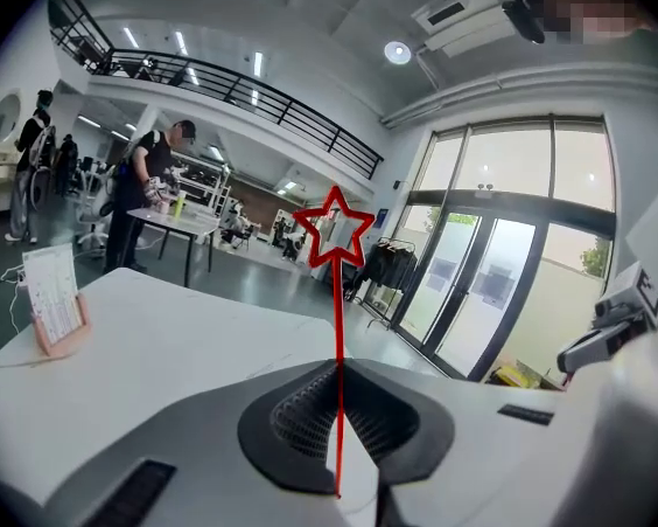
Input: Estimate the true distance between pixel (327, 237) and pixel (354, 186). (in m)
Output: 1.48
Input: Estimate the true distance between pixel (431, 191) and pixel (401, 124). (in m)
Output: 2.53
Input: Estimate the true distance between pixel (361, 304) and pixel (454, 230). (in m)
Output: 2.36
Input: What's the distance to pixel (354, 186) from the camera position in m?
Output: 4.05
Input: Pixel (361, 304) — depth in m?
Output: 3.78
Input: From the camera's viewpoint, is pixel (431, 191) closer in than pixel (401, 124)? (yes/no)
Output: Yes.
